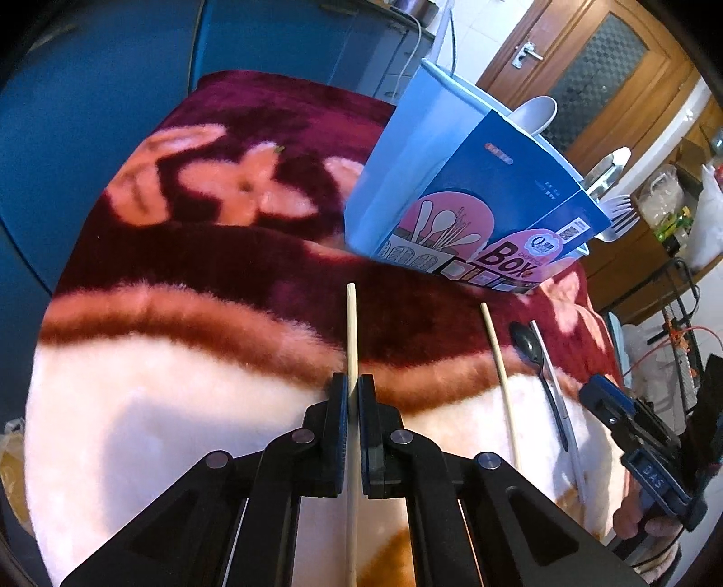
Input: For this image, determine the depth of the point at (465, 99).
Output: around 7.9 cm
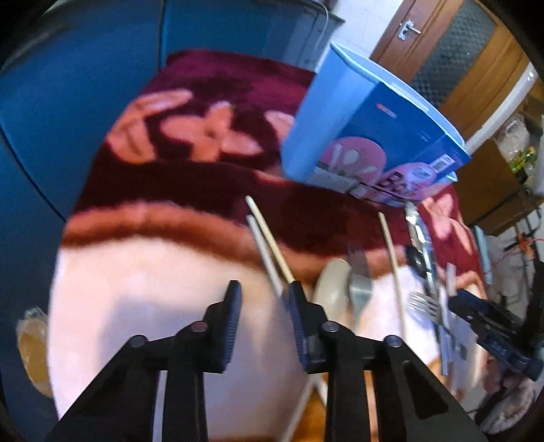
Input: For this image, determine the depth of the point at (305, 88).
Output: around 27.8 cm
